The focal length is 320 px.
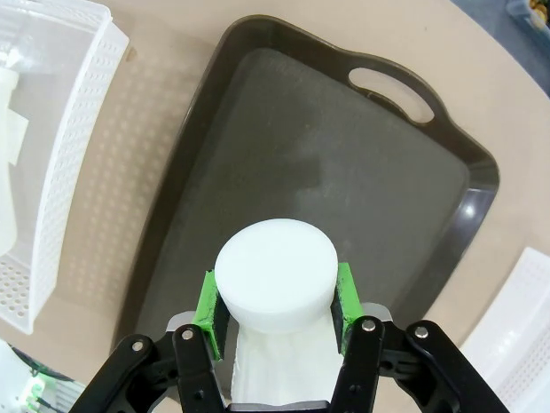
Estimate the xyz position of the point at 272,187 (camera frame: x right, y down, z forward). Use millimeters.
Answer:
(-2, -16, 277)

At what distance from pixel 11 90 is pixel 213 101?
0.636 ft

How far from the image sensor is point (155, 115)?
0.253 m

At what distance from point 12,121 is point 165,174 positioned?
17.9cm

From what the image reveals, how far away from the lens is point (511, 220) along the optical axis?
312mm

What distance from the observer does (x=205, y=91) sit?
0.228 metres

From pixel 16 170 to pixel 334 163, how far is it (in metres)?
0.314

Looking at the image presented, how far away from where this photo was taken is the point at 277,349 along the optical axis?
125 mm

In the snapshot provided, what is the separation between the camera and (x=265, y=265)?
0.126 m

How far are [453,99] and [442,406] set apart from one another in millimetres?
281

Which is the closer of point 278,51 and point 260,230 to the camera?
point 260,230

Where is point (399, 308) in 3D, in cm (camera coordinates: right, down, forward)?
(13.5, 11.0, 32.1)

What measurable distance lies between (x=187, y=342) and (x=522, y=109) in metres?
0.384

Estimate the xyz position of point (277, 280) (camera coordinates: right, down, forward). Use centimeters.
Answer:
(0.1, 2.8, 12.0)

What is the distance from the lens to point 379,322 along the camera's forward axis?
0.101 m

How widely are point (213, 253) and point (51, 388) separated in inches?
23.42

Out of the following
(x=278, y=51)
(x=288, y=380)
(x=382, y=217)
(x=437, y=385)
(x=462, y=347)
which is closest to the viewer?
(x=437, y=385)

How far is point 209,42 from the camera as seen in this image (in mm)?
239

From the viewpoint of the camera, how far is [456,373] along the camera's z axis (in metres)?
0.074

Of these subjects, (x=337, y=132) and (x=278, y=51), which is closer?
(x=278, y=51)

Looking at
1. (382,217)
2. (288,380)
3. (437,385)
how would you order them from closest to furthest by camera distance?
1. (437,385)
2. (288,380)
3. (382,217)

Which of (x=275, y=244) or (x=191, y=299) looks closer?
(x=275, y=244)

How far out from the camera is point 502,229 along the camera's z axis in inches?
12.39
